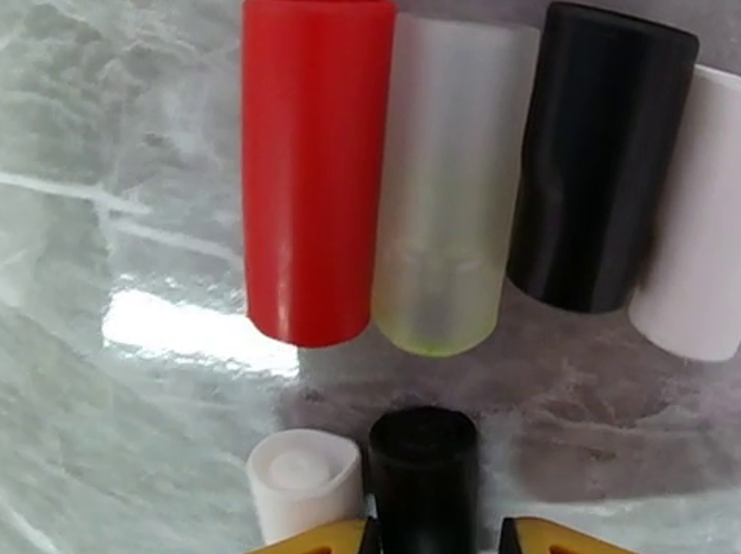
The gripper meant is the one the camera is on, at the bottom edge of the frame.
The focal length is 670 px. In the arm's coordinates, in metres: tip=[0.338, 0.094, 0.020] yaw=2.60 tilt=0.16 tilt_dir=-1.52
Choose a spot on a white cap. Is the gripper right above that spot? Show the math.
White cap: at (303, 470)
Going straight down, the gripper lands at: (449, 544)
Gap right in the picture: about -0.021 m
Gap up in the picture: about 0.012 m
Picture right, in the arm's axes = (cos(yaw), sin(yaw)) = (cos(2.60), sin(2.60)) = (-0.857, 0.516)
Picture up, in the arm's axes = (-sin(yaw), cos(yaw)) = (-0.516, -0.857)
Move = gap right * picture right + gap up * picture up = -0.021 * (-0.857, 0.516) + 0.012 * (-0.516, -0.857) = (0.012, -0.021) m
New position = tip + move = (0.338, 0.094) + (0.012, -0.021) = (0.350, 0.073) m
Length of the move = sqrt(0.012^2 + (-0.021)^2) = 0.024 m
Lined up (within 0.02 m)? 0.024 >= 0.02, so no
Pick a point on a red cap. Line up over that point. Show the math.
Red cap: at (315, 47)
Going straight down, the gripper lands at: (449, 544)
Gap right in the picture: about -0.012 m
Gap up in the picture: about 0.071 m
Picture right, in the arm's axes = (cos(yaw), sin(yaw)) = (cos(2.60), sin(2.60)) = (-0.857, 0.516)
Picture up, in the arm's axes = (-sin(yaw), cos(yaw)) = (-0.516, -0.857)
Move = gap right * picture right + gap up * picture up = -0.012 * (-0.857, 0.516) + 0.071 * (-0.516, -0.857) = (-0.026, -0.067) m
New position = tip + move = (0.338, 0.094) + (-0.026, -0.067) = (0.312, 0.027) m
Length of the move = sqrt((-0.026)^2 + (-0.067)^2) = 0.072 m
Lined up already (within 0.02 m)? 0.072 >= 0.02, so no
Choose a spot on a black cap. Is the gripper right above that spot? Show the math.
Black cap: at (611, 71)
Going straight down, the gripper lands at: (449, 544)
Gap right in the picture: about 0.016 m
Gap up in the picture: about 0.068 m
Picture right, in the arm's axes = (cos(yaw), sin(yaw)) = (cos(2.60), sin(2.60)) = (-0.857, 0.516)
Picture up, in the arm's axes = (-sin(yaw), cos(yaw)) = (-0.516, -0.857)
Move = gap right * picture right + gap up * picture up = 0.016 * (-0.857, 0.516) + 0.068 * (-0.516, -0.857) = (-0.049, -0.050) m
New position = tip + move = (0.338, 0.094) + (-0.049, -0.050) = (0.289, 0.044) m
Length of the move = sqrt((-0.049)^2 + (-0.050)^2) = 0.070 m
Lined up (within 0.02 m)? 0.070 >= 0.02, so no
